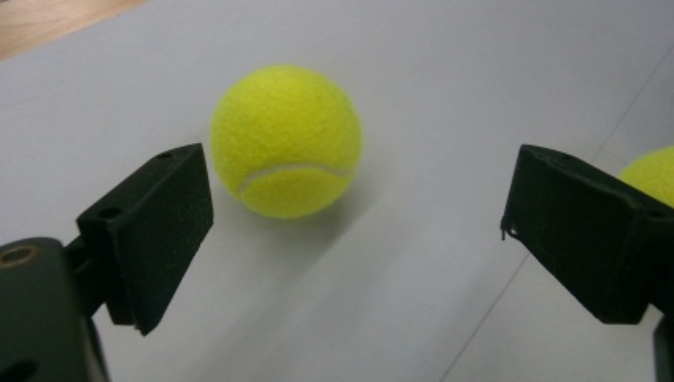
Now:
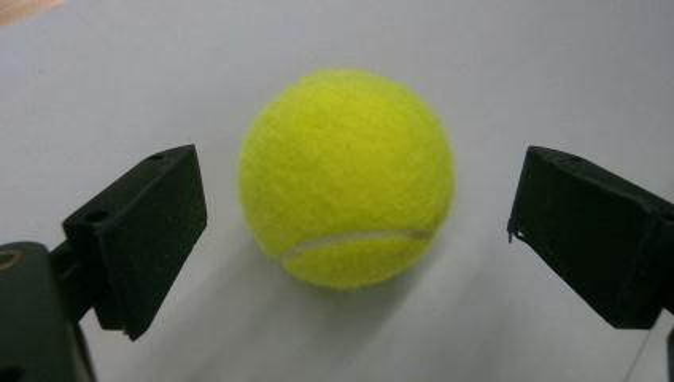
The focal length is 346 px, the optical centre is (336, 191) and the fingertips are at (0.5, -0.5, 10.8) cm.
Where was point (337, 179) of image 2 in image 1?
[268, 129]
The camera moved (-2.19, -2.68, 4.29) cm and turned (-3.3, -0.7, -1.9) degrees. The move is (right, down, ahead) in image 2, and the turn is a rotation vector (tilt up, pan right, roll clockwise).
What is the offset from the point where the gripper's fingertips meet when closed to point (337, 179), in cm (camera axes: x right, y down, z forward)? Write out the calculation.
In image 1: (268, 129)
Lens distortion: small
With the camera's turn undone = (268, 129) rotated by (3.3, 0.7, 1.9) degrees = (274, 106)
Parallax in y = 106 - 179 = -73 px
Pixels from centre = 106 - 191 = -85 px
Depth = (focal length · move down - pixels from centre · move ahead) / parallax = (346 · (-2.68) - (-85) · 4.29) / (-73) = (-927.28 - (-364.65)) / (-73) = -562.63 / (-73) = 7.7 cm
Right of the camera = (x - centre x) · depth / focal length = (337 - 336) · 7.7 / 346 = 0.0 cm
Down from the camera = (y - centre y) · depth / focal length = (179 - 191) · 7.7 / 346 = -0.3 cm
Offset = (right, down, depth) - fingertips = (0.0, -0.3, 7.7) - (0.5, -0.5, 10.8) = (-0.5, 0.2, -3.1) cm
Would the fingertips close on that exact spot? maybe
